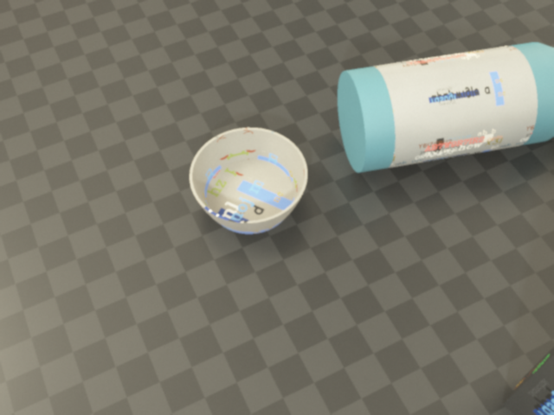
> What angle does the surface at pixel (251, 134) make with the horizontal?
77°
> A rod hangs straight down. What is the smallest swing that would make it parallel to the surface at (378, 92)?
79°
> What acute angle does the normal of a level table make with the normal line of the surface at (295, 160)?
75°
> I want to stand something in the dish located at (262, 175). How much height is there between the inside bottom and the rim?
18 millimeters
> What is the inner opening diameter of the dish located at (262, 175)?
57 millimeters
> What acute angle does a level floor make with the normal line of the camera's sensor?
57°
